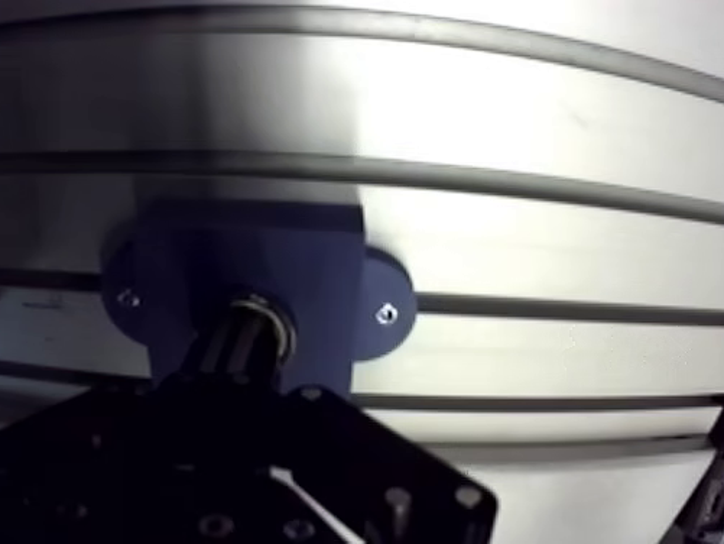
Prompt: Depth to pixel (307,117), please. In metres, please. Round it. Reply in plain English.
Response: Close to 0.18 metres.

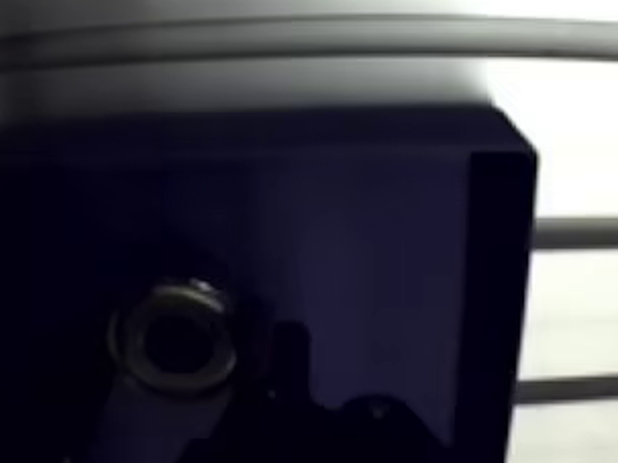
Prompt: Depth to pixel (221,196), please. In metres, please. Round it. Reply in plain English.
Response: Close to 0.18 metres.

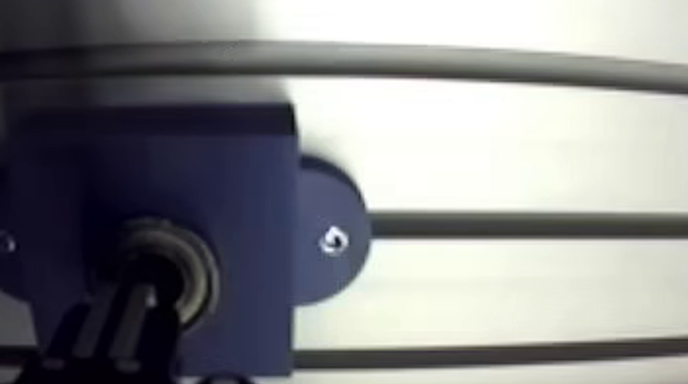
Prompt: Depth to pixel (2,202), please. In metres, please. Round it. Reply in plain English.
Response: Close to 0.20 metres.

